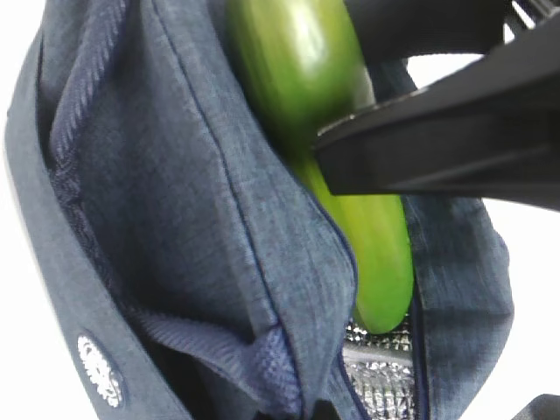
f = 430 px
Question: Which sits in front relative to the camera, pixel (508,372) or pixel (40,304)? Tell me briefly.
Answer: I'd say pixel (40,304).

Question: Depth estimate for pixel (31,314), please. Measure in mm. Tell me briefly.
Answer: 254 millimetres.

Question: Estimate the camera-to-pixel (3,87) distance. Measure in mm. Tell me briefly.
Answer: 270 millimetres or so.

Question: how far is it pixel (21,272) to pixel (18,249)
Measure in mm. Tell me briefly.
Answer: Looks like 13 millimetres.

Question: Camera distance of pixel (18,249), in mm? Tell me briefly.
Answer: Somewhere near 255 millimetres.

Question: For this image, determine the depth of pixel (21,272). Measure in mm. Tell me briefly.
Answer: It's 254 millimetres away.

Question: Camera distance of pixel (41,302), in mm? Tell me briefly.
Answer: Close to 255 millimetres.

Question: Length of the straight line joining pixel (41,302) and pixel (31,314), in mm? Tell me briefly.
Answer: ~9 millimetres

